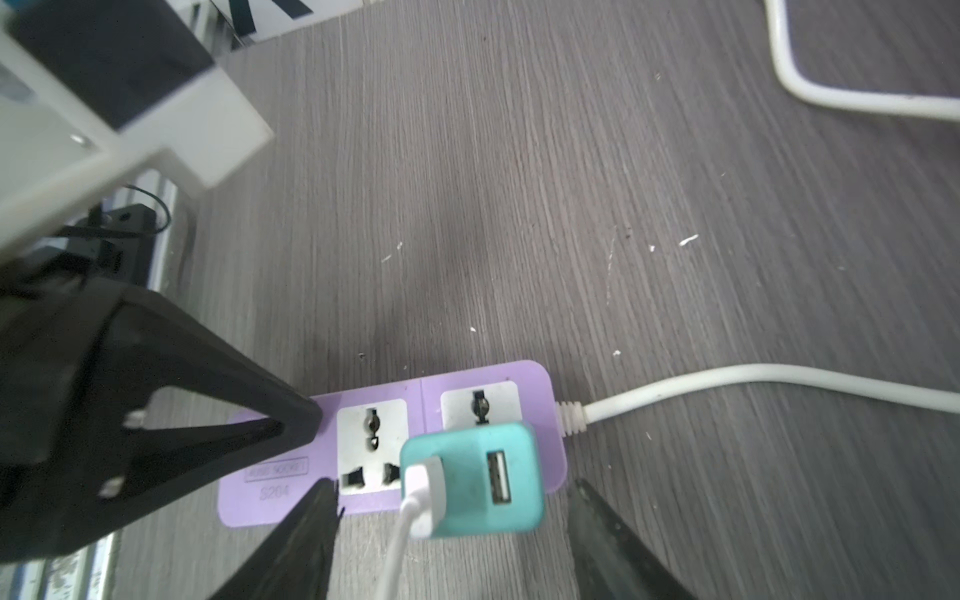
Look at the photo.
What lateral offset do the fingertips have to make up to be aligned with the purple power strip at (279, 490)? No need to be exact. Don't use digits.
Three inches left.
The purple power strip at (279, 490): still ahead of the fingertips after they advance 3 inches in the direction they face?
No.
